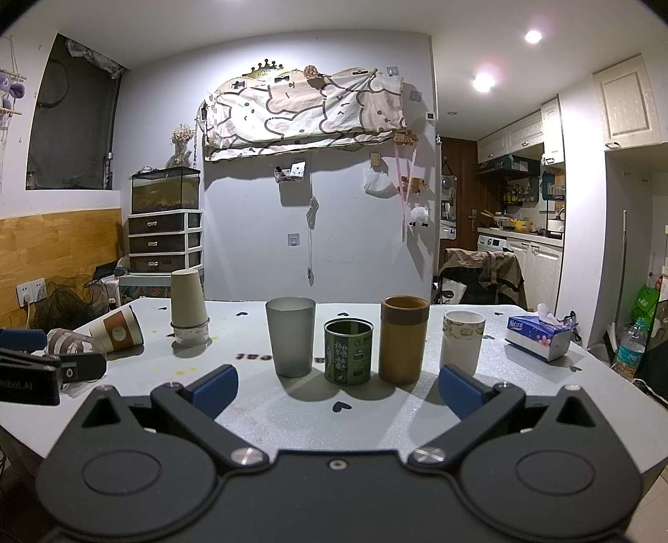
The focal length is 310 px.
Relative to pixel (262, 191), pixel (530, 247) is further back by 0.8 m.
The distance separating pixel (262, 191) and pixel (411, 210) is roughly 0.7 m.
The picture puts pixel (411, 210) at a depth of 1.3 m.
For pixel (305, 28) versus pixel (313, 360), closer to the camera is pixel (313, 360).
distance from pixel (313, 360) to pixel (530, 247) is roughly 2.3 m
